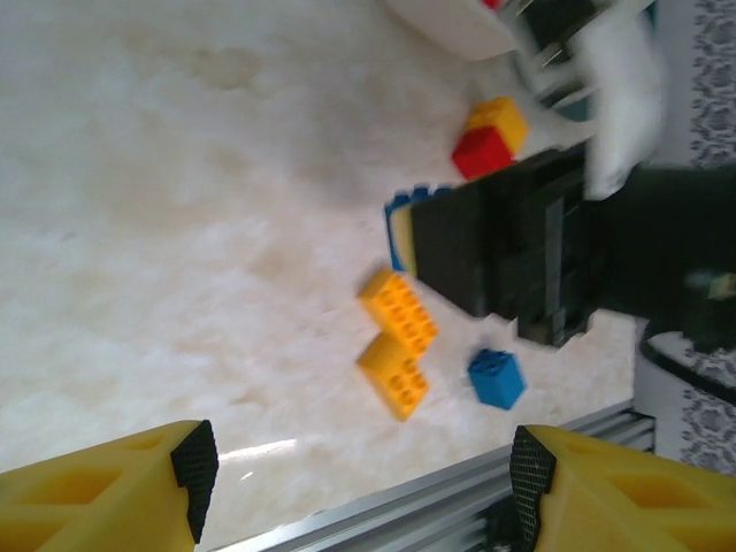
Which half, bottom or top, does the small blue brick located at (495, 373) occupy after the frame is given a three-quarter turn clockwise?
top
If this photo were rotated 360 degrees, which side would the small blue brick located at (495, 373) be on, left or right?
right
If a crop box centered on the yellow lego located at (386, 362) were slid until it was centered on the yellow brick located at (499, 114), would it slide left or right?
right
